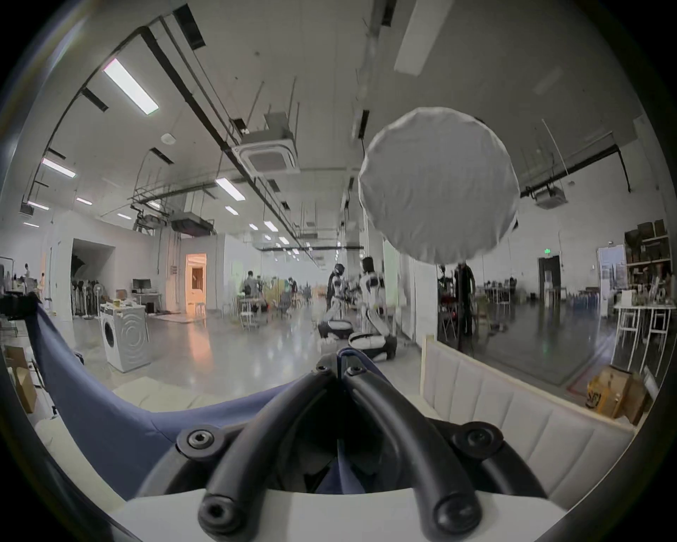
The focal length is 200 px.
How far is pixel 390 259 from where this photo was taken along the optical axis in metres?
4.207

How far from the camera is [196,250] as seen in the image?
649.6 centimetres

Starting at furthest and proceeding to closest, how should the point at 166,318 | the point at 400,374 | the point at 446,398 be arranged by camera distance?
1. the point at 166,318
2. the point at 400,374
3. the point at 446,398

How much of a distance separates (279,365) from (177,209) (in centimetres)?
754.4

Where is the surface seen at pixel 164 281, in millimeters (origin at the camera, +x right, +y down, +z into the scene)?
(-6583, 386, 5685)

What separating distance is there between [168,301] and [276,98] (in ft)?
24.657

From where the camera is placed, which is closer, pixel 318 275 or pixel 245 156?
pixel 245 156

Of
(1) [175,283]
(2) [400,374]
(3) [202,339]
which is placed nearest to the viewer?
(2) [400,374]

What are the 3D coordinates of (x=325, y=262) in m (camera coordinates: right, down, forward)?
(-0.495, -0.316, 7.435)

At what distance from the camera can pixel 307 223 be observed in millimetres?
7814

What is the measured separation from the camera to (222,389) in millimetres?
1895

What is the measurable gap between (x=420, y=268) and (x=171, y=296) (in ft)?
27.306

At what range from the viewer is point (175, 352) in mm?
2646

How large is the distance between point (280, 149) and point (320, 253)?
4.966m

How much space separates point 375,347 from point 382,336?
215 millimetres

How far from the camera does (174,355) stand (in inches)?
98.93

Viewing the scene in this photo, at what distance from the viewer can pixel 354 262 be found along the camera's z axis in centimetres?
712.0

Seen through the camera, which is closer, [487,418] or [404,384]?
[487,418]

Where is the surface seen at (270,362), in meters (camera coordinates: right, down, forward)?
(-1.134, 1.514, 2.963)

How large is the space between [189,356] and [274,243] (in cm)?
554.1

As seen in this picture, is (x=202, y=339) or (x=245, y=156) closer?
(x=245, y=156)

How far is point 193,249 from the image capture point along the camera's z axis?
21.310ft

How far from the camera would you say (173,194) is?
14.251 feet
